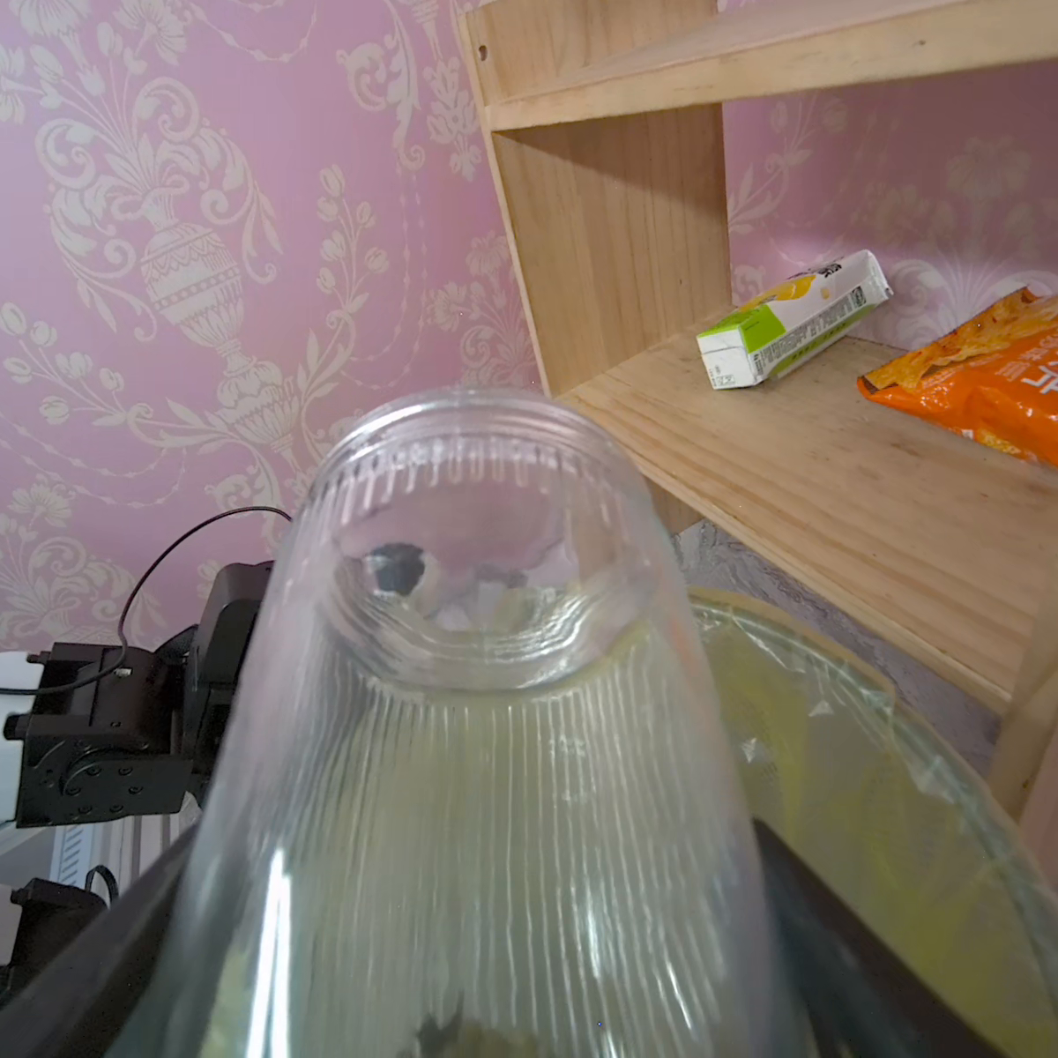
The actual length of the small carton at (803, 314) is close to 14.9 centimetres.
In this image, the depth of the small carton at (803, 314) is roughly 42.7 centimetres.
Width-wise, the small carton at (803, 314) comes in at 5.5 centimetres.
